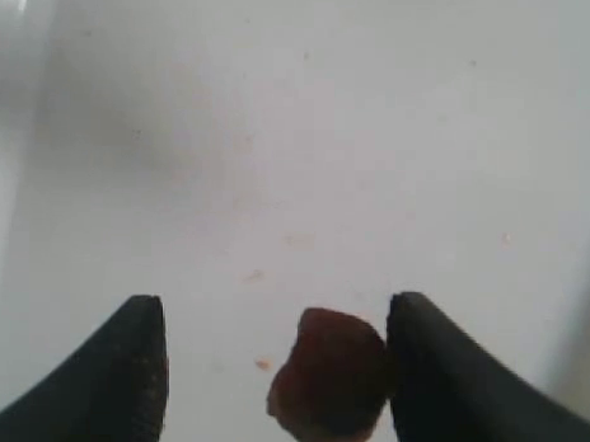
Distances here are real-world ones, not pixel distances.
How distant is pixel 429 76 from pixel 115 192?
0.300ft

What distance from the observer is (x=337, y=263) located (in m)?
0.172

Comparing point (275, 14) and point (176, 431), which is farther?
point (176, 431)

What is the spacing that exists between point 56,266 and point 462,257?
0.115 m

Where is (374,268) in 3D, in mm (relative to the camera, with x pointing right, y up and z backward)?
(21, -13, -171)

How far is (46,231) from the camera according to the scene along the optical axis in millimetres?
183

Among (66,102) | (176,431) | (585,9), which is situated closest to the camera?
(585,9)

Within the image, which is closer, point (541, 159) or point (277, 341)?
point (541, 159)

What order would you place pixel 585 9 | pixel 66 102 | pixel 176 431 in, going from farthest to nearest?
1. pixel 176 431
2. pixel 66 102
3. pixel 585 9

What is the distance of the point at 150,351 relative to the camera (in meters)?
0.106

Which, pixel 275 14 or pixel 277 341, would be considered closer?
pixel 275 14

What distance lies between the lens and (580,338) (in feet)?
0.549

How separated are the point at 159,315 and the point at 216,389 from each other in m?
0.083

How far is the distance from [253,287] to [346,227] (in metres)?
0.032

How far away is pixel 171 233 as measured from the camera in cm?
17.7

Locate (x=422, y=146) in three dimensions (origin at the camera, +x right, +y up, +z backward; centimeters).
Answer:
(3.3, 1.9, -16.0)

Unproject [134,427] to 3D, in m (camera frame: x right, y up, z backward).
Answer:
(-0.025, -0.031, -0.098)

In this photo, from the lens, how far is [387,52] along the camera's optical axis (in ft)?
0.509

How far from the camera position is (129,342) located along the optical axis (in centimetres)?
9.7

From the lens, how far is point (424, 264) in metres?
0.169

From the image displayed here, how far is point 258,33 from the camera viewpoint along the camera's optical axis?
15.8 cm

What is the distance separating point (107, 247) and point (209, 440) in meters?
0.065

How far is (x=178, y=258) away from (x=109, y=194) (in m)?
0.027
